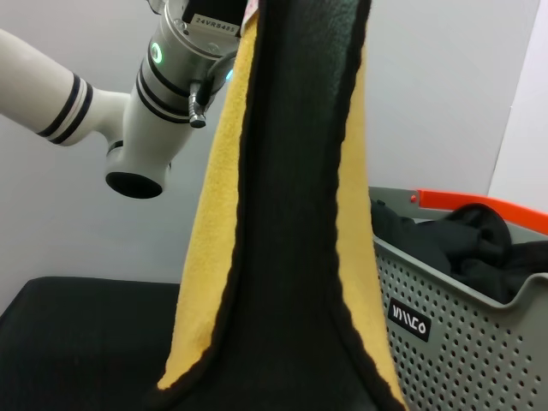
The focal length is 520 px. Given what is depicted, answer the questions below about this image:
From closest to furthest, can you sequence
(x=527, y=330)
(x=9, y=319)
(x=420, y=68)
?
(x=527, y=330)
(x=9, y=319)
(x=420, y=68)

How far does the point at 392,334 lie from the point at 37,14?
533 mm

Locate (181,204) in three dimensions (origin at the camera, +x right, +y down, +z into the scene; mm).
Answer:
(-135, -5, 708)

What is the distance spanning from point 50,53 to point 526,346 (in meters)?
0.586

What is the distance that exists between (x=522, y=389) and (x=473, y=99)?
0.494 m

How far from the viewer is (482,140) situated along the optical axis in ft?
2.560

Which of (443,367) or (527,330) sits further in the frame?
(443,367)

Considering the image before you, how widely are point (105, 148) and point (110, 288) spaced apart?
0.180m

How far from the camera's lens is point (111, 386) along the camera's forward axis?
1.549ft

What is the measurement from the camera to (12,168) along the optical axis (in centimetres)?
65.0

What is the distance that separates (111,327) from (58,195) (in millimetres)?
202

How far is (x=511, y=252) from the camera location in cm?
63.0

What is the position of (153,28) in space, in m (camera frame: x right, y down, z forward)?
(-0.155, -0.220, 0.642)

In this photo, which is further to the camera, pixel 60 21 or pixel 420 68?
pixel 420 68

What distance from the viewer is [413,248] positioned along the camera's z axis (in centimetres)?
49.8

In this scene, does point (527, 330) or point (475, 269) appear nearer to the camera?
point (527, 330)

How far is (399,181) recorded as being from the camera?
767mm

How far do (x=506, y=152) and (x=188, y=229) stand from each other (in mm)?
479

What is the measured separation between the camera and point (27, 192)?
661 millimetres

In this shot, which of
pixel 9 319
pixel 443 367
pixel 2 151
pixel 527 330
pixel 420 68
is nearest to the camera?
pixel 527 330

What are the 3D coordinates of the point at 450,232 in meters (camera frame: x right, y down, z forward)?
(0.177, 0.025, 0.539)

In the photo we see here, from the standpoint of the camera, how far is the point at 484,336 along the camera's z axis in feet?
1.312

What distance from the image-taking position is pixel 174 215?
27.93 inches
